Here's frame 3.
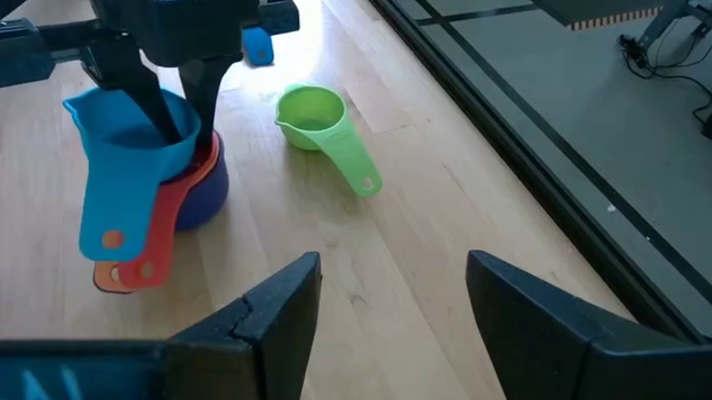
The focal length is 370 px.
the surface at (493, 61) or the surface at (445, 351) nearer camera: the surface at (445, 351)
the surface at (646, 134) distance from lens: 180.3 cm
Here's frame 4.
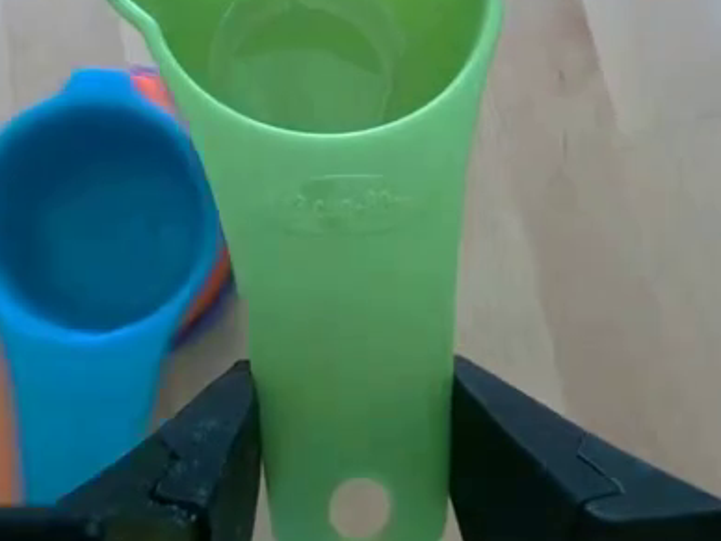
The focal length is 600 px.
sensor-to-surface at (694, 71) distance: 25.9 cm
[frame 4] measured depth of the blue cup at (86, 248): 16.6 cm
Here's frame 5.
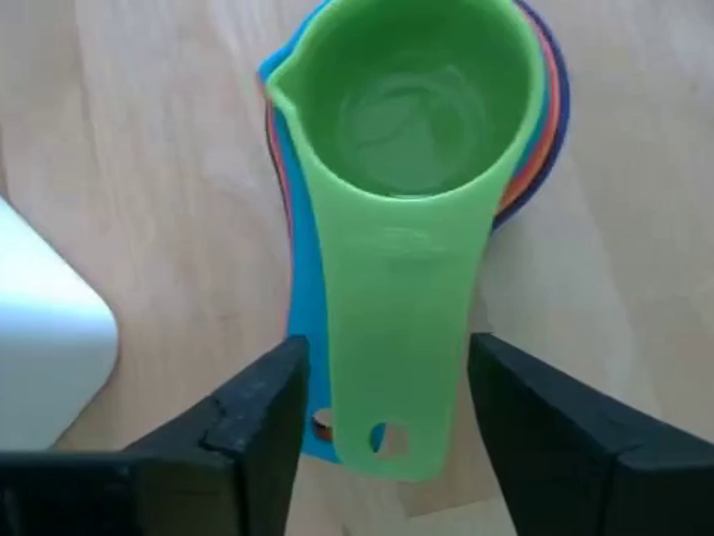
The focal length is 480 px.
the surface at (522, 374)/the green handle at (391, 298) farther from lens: the green handle at (391, 298)
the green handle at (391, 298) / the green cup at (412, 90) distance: 5.9 cm
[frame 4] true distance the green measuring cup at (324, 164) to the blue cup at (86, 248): 10.2 cm
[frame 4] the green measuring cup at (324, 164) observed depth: 9.6 cm
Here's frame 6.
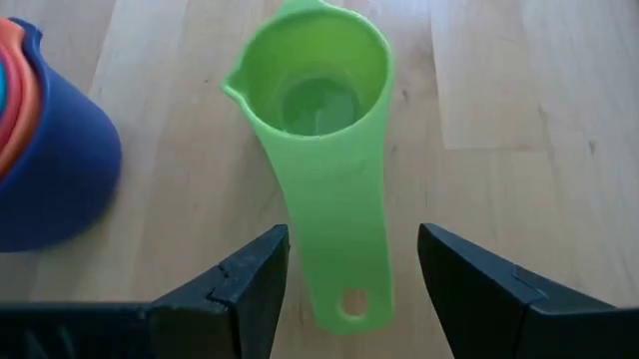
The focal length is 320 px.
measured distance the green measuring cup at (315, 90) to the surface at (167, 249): 10.2 cm
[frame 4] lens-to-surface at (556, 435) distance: 7.7 cm
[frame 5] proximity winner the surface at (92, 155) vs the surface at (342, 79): the surface at (342, 79)
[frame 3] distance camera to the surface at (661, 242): 143.5 cm
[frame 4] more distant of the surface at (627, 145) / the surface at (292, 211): the surface at (627, 145)
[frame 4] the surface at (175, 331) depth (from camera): 16.7 cm
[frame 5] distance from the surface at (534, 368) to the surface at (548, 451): 1.6 cm
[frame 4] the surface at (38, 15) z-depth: 23.1 cm
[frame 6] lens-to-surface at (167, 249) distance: 14.4 cm
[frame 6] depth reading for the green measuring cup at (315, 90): 16.2 cm
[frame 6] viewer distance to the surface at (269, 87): 15.0 cm
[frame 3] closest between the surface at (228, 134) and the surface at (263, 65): the surface at (228, 134)
